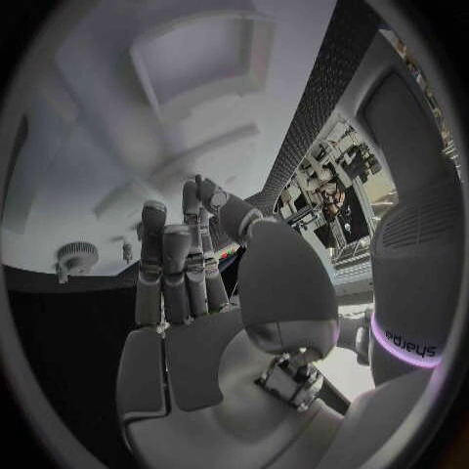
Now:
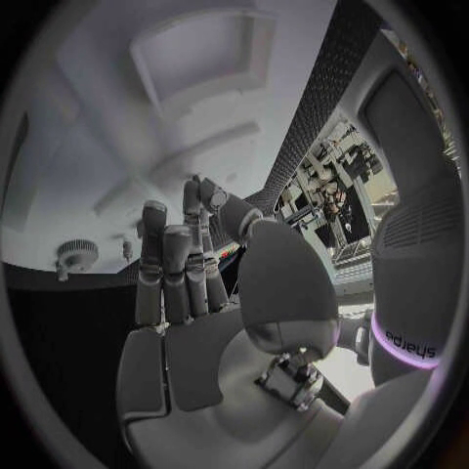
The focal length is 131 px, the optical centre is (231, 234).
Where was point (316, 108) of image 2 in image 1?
[315, 110]
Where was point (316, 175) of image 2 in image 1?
[315, 175]
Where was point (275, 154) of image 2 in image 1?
[274, 156]
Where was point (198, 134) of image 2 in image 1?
[198, 136]
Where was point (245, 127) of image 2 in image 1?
[245, 129]
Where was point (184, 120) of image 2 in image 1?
[184, 123]
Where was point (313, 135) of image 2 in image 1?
[312, 136]
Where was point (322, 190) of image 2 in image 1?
[322, 190]
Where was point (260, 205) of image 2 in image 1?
[260, 206]
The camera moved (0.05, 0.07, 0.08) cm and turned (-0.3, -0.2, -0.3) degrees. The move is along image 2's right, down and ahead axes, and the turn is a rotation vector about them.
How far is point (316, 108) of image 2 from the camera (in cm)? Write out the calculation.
Same point in image 1: (315, 110)
Lens distortion: too large to triangulate
Depth by eye ~ 12.5 cm
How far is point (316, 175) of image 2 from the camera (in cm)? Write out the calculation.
Same point in image 1: (315, 175)
Lens distortion: too large to triangulate
Depth by eye ~ 197.1 cm
